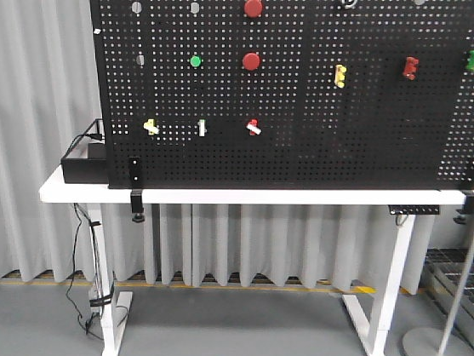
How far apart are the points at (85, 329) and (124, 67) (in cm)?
127.4
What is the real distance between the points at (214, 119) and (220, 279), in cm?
118.0
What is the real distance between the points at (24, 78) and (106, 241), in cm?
80.7
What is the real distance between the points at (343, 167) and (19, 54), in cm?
134.9
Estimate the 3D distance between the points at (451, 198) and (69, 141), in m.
1.460
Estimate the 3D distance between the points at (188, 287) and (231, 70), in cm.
131.7
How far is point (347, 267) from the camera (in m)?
1.984
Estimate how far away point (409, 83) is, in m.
0.991
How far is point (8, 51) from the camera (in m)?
1.718
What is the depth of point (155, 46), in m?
0.949
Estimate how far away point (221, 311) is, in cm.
190.9
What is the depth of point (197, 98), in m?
1.006
